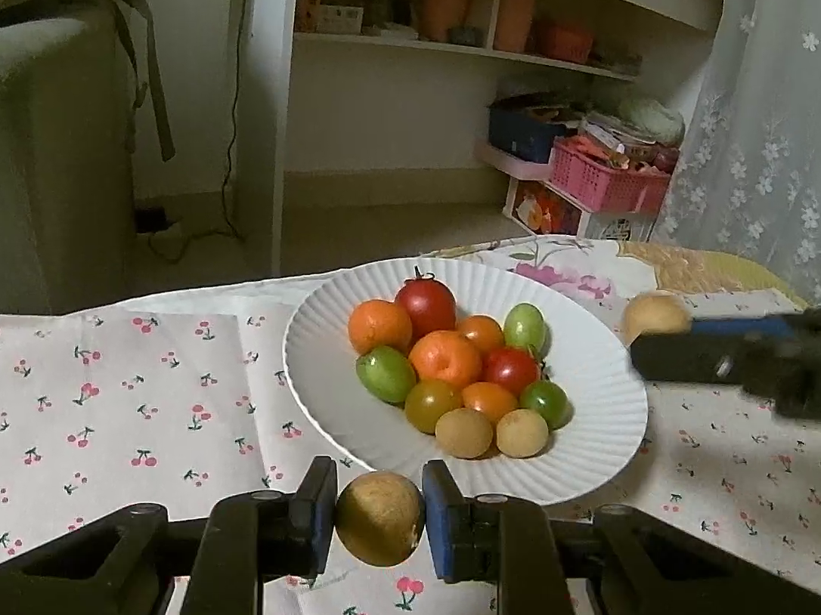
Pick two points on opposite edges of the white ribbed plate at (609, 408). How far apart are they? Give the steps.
True span ≈ 20.9 cm
Opposite edges: (285, 330), (647, 424)
Apparent span = √((647 − 285)² + (424 − 330)²) = 374 px
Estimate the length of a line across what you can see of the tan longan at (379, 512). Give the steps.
True span ≈ 2.5 cm
Opposite edges: (379, 471), (379, 567)
Apparent span = 567 − 471 = 96 px
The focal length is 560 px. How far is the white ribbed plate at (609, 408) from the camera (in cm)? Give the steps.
Depth = focal length × true span / apparent span = 560 × 20.9 / 374 = 31.3 cm
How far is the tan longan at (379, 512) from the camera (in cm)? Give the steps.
Depth = focal length × true span / apparent span = 560 × 2.5 / 96 = 14.6 cm
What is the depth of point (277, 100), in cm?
78.3
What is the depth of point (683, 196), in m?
1.08
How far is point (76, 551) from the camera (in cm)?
7.9
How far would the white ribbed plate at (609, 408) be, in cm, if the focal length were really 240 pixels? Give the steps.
Depth = focal length × true span / apparent span = 240 × 20.9 / 374 = 13.4 cm
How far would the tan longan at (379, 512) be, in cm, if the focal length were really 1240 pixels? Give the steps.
Depth = focal length × true span / apparent span = 1240 × 2.5 / 96 = 32.3 cm
